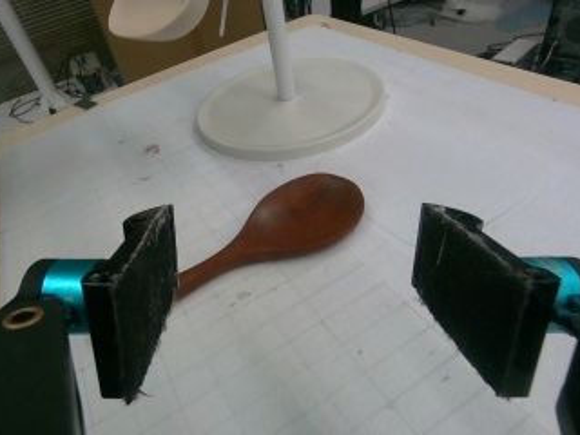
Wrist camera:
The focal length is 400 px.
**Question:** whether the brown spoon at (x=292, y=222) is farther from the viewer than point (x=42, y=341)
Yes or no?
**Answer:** Yes

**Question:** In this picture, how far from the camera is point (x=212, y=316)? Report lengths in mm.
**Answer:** 255 millimetres

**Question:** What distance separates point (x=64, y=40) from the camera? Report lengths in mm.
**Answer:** 2243 millimetres

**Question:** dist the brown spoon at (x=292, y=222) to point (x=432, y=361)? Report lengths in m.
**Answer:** 0.129 metres

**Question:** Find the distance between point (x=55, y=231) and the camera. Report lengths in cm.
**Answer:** 34.4 centimetres

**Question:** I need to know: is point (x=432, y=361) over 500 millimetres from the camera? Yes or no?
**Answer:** No

